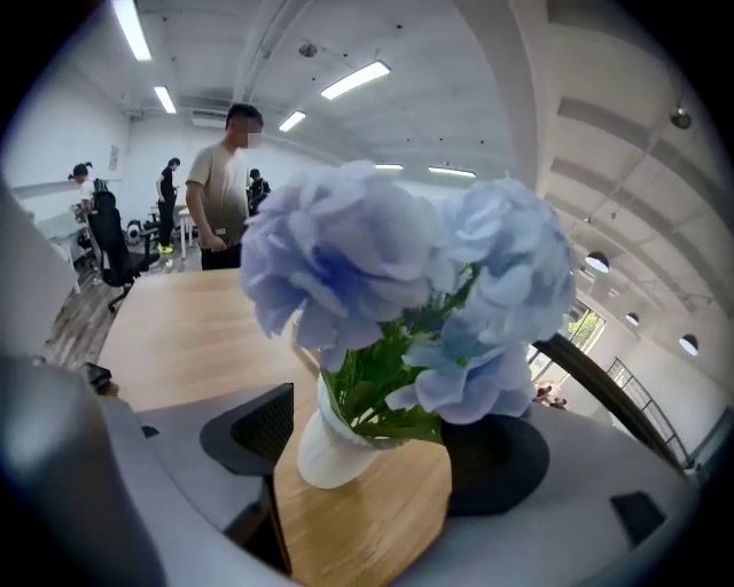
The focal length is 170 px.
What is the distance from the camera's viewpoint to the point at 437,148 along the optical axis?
3.575 meters

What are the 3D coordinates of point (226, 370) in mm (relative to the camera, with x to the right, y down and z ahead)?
(-302, 155, 311)

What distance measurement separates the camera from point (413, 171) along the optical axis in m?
4.733

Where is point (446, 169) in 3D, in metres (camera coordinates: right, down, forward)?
(1.976, -3.127, 3.307)

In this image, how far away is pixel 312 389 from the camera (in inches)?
13.91

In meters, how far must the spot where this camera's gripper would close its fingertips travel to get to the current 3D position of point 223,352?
0.413

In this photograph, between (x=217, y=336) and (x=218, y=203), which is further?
(x=218, y=203)

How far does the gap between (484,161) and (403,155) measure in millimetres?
2446

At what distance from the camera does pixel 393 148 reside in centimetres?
428.0

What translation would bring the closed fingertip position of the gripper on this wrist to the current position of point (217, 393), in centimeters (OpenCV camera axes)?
(-28.5, 13.3, 15.5)

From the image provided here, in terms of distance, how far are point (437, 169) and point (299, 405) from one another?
16.665 ft

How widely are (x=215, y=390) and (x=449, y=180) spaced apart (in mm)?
6136

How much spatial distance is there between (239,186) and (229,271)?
0.591 m

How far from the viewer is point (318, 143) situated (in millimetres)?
4096

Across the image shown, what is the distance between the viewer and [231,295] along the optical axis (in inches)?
21.03

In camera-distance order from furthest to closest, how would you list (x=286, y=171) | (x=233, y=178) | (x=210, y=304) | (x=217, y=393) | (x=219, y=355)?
1. (x=286, y=171)
2. (x=233, y=178)
3. (x=210, y=304)
4. (x=219, y=355)
5. (x=217, y=393)

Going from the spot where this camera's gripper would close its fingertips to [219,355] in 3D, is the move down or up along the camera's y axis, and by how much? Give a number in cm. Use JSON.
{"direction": "down", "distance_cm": 7.7}

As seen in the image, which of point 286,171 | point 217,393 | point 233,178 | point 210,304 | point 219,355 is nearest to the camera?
point 217,393

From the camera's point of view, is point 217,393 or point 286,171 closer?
point 217,393

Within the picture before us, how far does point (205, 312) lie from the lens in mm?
421

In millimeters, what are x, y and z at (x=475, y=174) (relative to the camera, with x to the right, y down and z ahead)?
(2501, -2818, 2981)

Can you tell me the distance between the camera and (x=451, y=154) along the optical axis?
11.554 feet

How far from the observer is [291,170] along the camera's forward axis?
420.7 cm

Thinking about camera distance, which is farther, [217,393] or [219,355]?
[219,355]

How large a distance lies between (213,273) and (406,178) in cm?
630.9

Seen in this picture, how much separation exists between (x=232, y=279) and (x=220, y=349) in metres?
0.400
